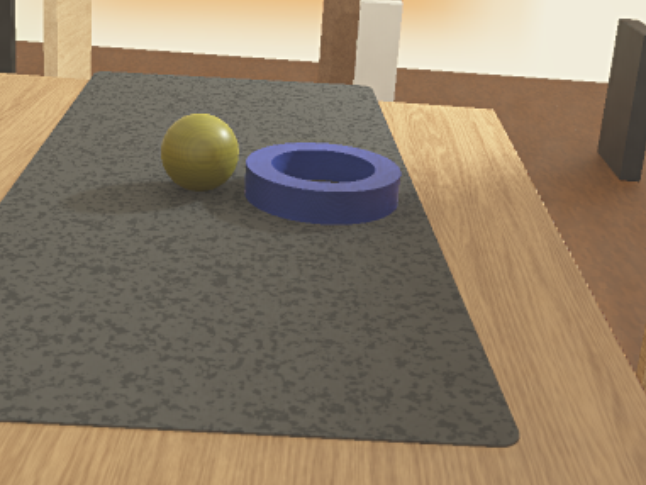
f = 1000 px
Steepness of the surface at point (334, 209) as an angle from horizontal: 90 deg
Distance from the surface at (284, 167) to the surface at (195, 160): 3.4 inches
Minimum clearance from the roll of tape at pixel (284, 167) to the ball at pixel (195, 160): 0.2 inches
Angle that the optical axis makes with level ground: 22 deg
